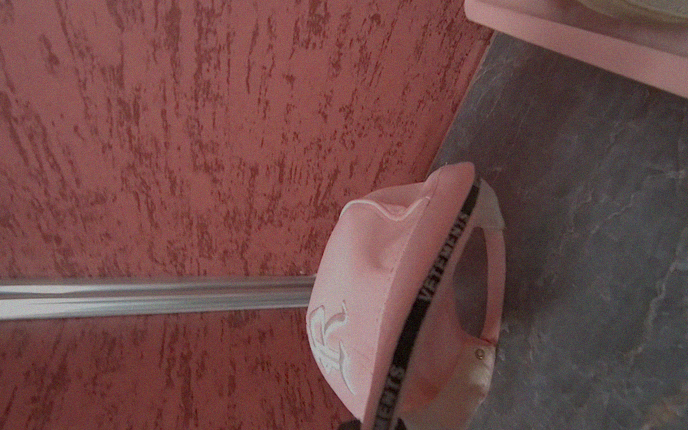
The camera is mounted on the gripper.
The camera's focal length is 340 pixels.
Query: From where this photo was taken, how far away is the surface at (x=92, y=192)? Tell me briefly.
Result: Close to 15.4 in.
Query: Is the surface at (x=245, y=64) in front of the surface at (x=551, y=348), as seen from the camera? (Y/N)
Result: N
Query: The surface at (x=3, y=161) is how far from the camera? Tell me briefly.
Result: 13.9 in from the camera.
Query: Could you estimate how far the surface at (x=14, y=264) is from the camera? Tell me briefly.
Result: 16.9 in.
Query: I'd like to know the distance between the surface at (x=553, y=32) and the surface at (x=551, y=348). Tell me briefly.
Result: Looks like 8.1 in.
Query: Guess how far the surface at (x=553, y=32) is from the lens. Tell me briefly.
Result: Maybe 7.0 in.
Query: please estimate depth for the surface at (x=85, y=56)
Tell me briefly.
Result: 12.3 in from the camera.
